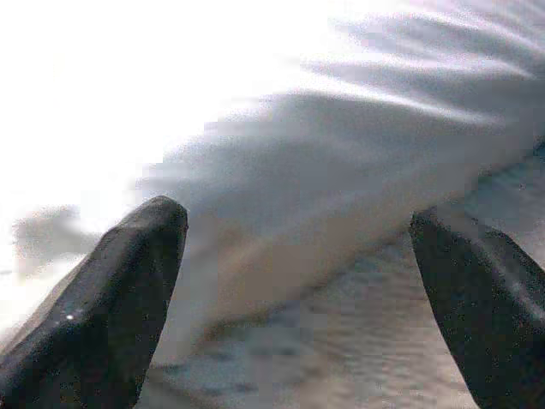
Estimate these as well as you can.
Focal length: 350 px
1. In this picture, how far from the camera is the surface at <317, 303>?
A: 48.5cm
B: 23.1cm
B: 23.1cm
2. Say the depth of the surface at <276, 365>.
A: 43.0cm
B: 9.4cm
C: 20.1cm
C: 20.1cm
3. I wonder if the surface at <461, 362> is further away from the camera than the surface at <215, 117>.
A: No
B: Yes
A: No
4. What distance separates the surface at <461, 362> from the surface at <311, 56>?
A: 14.8cm
B: 8.9cm
A: 14.8cm
5. Which is nearer to the camera, would you say: the surface at <200, 27> or the surface at <76, 192>?
A: the surface at <200, 27>
B: the surface at <76, 192>
B: the surface at <76, 192>
